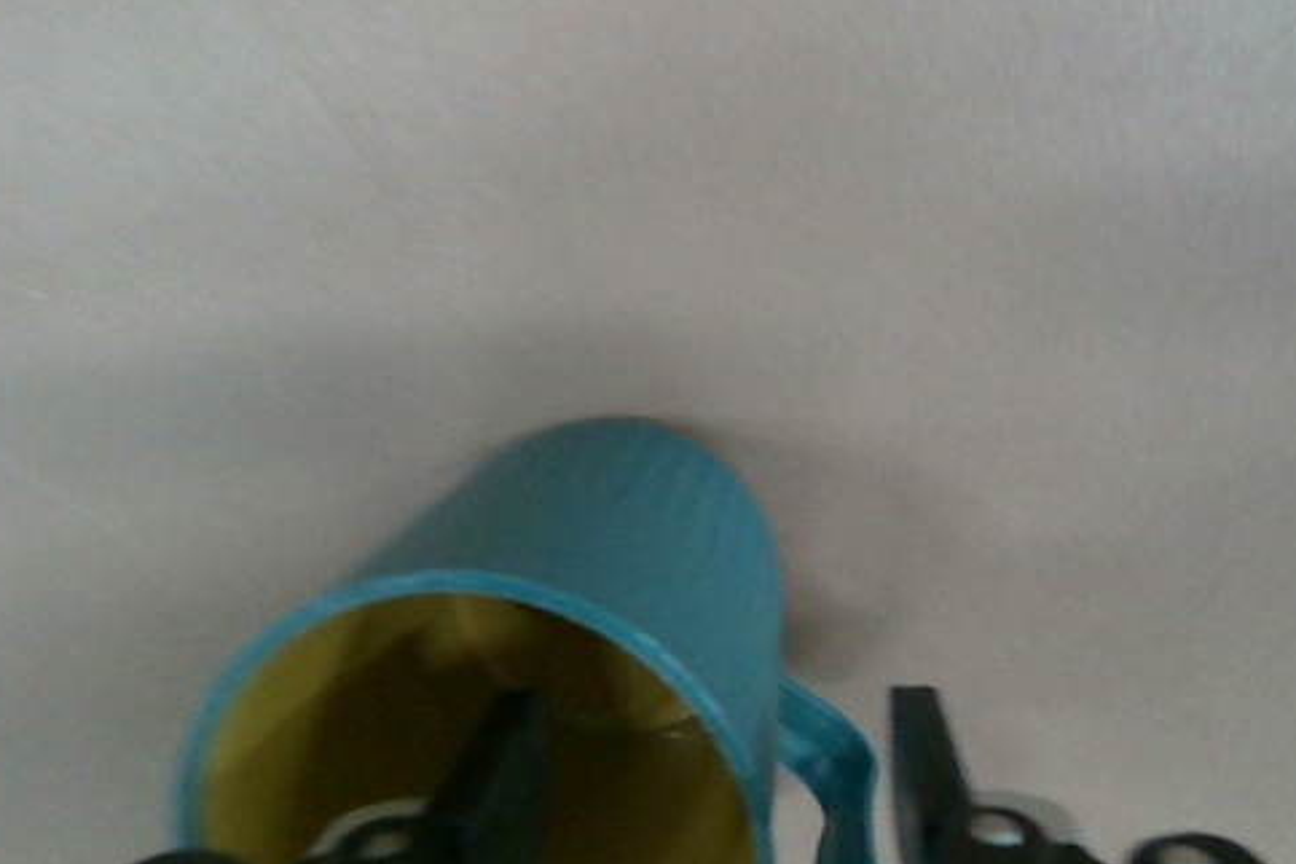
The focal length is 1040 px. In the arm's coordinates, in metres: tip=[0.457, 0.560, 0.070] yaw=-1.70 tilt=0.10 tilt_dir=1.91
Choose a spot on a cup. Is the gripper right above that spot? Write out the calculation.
Cup: pixel (605, 626)
Where the gripper would land: (759, 577)
Error right in the image ≈ -0.009 m
Error up in the image ≈ 0.031 m (as if seen from straight overhead; perspective puts the point's pixel below the landing spot)
Image right, in the arm's axes = (cos(yaw), sin(yaw)) = (cos(-1.70), sin(-1.70)) = (-0.129, -0.992)
Image up, in the arm's axes = (-sin(yaw), cos(yaw)) = (0.992, -0.129)
Move = error right * image right + error up * image up = -0.009 * (-0.129, -0.992) + 0.031 * (0.992, -0.129) = (0.032, 0.005) m
Goal = tip + move = (0.457, 0.560) + (0.032, 0.005) = (0.489, 0.565) m
Distance to move = sqrt(0.032^2 + 0.005^2) = 0.032 m
Lined up (within 0.02 m)? 0.032 >= 0.02, so no
